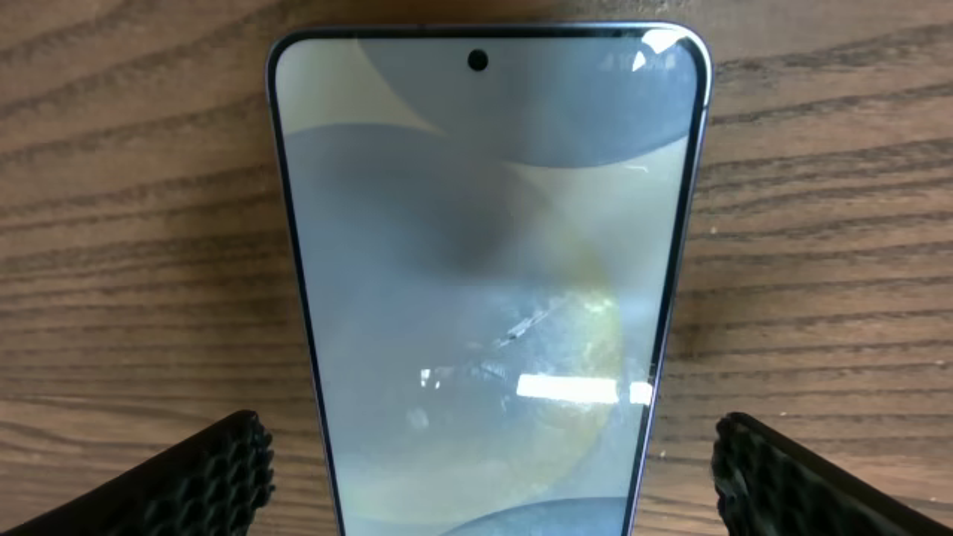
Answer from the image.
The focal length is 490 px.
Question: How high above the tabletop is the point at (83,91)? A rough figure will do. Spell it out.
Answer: Zero centimetres.

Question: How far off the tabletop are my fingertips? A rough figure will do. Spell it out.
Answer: Two centimetres.

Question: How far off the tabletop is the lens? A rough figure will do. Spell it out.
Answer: Nine centimetres.

